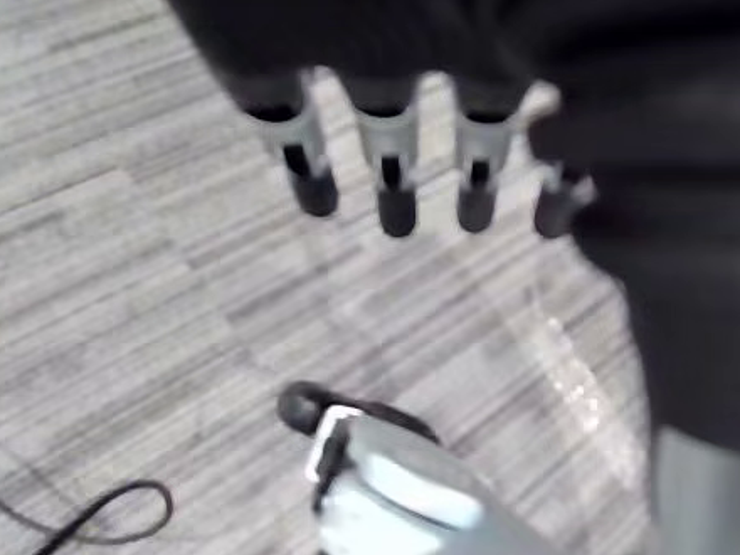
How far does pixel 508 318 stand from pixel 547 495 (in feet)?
0.740

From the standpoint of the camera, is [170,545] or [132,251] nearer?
[170,545]

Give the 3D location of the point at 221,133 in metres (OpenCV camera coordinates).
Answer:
(-0.163, -0.160, 0.624)

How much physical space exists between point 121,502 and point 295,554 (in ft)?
0.555

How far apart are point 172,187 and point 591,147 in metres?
0.592

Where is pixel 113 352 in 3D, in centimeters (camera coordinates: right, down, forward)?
(-24.7, 7.5, 53.6)

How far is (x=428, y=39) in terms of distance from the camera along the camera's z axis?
0.079m

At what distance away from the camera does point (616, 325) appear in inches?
25.99

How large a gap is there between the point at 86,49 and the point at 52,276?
0.827ft

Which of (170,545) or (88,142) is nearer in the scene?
(170,545)

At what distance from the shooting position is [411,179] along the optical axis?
0.163 metres

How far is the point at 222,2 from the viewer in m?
0.081

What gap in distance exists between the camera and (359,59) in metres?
0.089

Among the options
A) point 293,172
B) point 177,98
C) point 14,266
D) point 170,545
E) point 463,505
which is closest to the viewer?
point 293,172

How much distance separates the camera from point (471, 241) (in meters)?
0.651

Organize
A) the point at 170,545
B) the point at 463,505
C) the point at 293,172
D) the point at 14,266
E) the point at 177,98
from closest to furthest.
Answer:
the point at 293,172 < the point at 463,505 < the point at 170,545 < the point at 14,266 < the point at 177,98

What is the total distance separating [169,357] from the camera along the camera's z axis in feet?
1.783

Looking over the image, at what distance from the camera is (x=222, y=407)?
53.8 centimetres

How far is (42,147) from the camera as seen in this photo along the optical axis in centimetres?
58.2

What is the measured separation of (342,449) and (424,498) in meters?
0.049

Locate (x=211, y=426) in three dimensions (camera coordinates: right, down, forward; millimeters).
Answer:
(-159, 151, 531)

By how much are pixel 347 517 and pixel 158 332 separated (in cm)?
39.5
